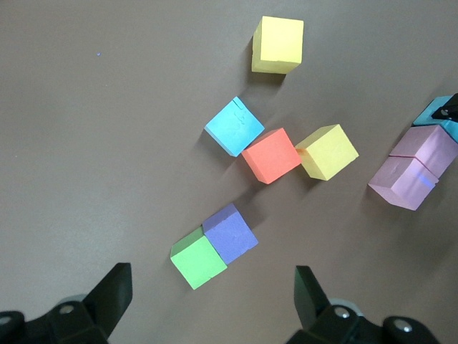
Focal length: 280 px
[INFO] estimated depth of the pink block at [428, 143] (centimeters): 43.4
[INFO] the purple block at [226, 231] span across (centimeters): 5.7
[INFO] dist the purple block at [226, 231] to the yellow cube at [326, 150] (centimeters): 18.9
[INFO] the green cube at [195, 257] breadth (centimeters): 5.8
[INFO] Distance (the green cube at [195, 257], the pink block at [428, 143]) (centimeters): 40.2
